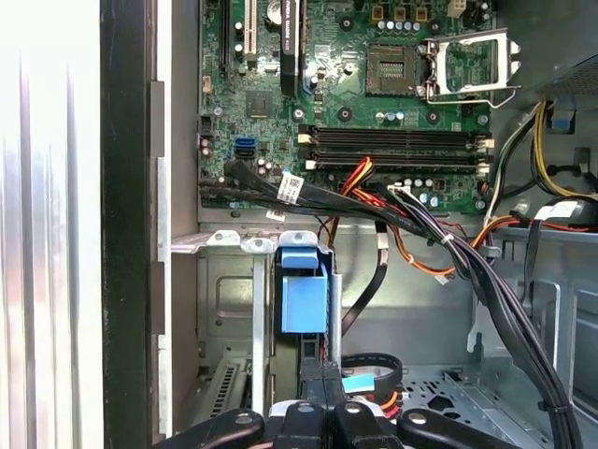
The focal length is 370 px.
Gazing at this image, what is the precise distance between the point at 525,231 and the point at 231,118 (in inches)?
9.39

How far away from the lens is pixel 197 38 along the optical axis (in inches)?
11.82

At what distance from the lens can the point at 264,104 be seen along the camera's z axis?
0.305 metres

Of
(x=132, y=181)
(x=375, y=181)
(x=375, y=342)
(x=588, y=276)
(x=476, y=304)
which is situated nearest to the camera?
(x=132, y=181)

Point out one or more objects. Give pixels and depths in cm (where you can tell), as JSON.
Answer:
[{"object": "black cable loom", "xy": [505, 300]}, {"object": "motherboard", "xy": [356, 94], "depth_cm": 30.8}, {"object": "disk", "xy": [304, 290], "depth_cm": 17.2}]

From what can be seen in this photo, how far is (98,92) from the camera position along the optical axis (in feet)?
0.486

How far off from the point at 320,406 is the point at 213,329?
22.8 centimetres

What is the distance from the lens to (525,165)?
0.324 m

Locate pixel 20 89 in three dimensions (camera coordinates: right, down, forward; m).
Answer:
(-0.236, -0.118, 0.312)

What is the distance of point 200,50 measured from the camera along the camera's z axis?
0.991ft

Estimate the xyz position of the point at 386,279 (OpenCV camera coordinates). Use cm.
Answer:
(8.0, 4.6, 33.4)

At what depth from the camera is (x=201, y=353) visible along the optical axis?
32.1 cm

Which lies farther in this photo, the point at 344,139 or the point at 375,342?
the point at 375,342

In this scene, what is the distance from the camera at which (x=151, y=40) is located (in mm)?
152

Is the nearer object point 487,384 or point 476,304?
point 476,304

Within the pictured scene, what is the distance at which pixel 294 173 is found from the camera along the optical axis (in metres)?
0.309

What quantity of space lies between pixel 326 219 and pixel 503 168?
0.164m

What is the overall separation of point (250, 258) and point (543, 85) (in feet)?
0.859
